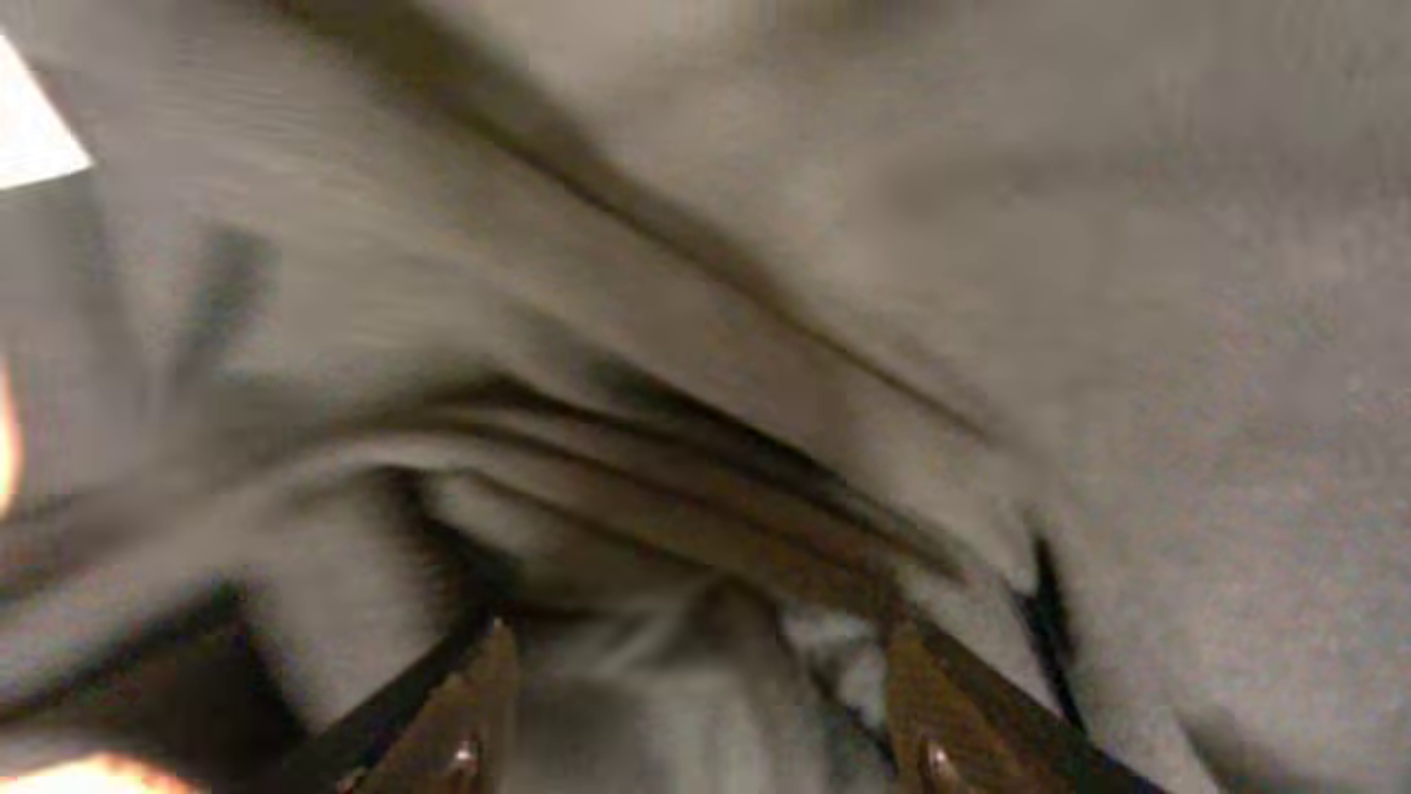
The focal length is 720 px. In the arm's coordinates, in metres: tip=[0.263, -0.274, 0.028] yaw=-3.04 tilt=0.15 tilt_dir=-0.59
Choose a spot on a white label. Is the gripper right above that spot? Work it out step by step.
White label: at (40, 153)
Where the gripper would land: (725, 503)
Error right in the image: about -0.123 m
Error up in the image: about 0.062 m
Image right, in the arm's axes = (cos(yaw), sin(yaw)) = (cos(-3.04), sin(-3.04)) = (-0.995, -0.101)
Image up, in the arm's axes = (-sin(yaw), cos(yaw)) = (0.101, -0.995)
Move = error right * image right + error up * image up = -0.123 * (-0.995, -0.101) + 0.062 * (0.101, -0.995) = (0.129, -0.049) m
New position = tip + move = (0.263, -0.274) + (0.129, -0.049) = (0.392, -0.323) m
Distance to move = sqrt(0.129^2 + (-0.049)^2) = 0.138 m
Lined up (within 0.02 m)? 0.138 >= 0.02, so no
